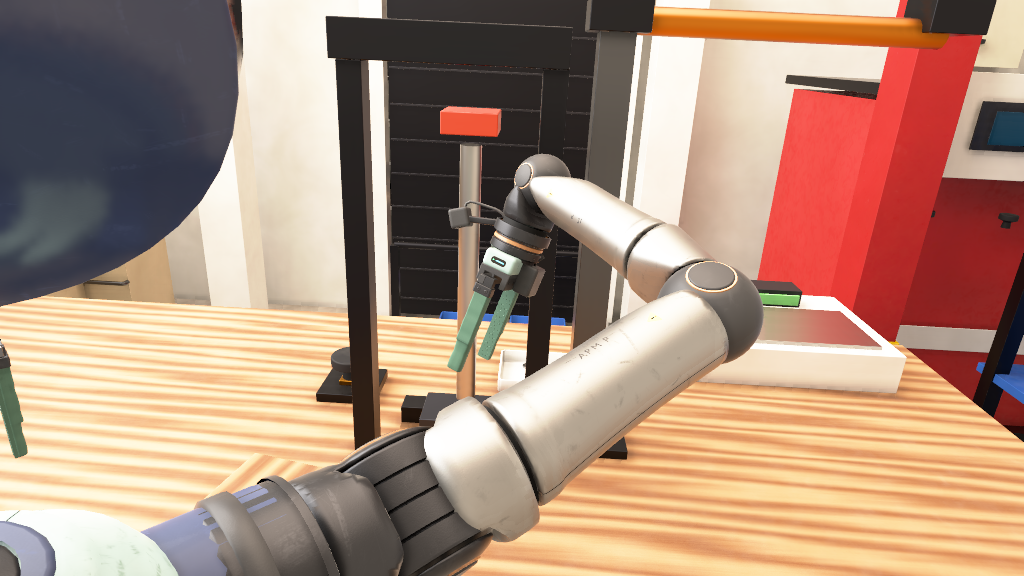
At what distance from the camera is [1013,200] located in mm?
2362

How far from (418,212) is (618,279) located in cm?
126.9

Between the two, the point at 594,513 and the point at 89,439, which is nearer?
the point at 594,513

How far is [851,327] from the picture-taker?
1.64 m

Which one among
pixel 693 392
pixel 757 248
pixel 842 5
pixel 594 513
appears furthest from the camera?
pixel 757 248

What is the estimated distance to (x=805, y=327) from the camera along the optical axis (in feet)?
5.33

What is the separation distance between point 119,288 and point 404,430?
3192 millimetres

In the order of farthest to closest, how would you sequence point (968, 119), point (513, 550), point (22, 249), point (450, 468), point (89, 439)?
point (968, 119), point (89, 439), point (513, 550), point (450, 468), point (22, 249)

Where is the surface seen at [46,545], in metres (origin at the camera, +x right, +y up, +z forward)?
(-0.197, -0.109, 0.266)

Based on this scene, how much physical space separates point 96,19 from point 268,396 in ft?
4.44

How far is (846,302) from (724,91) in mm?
1628

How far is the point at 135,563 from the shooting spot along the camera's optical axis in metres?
0.28

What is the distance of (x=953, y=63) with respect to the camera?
192.9 cm

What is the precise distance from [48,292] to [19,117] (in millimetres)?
112

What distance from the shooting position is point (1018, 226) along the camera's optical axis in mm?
2396

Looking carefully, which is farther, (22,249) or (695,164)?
(695,164)

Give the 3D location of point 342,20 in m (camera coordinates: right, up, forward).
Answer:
(-0.253, 0.400, 0.939)

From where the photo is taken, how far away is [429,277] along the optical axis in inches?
149.53

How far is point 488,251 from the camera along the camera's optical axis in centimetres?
72.8

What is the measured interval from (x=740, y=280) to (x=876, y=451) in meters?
1.04

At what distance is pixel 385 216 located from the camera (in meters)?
3.65

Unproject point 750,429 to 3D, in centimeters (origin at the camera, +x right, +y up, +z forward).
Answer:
(51.7, -30.7, 136.2)

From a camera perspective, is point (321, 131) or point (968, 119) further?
point (321, 131)
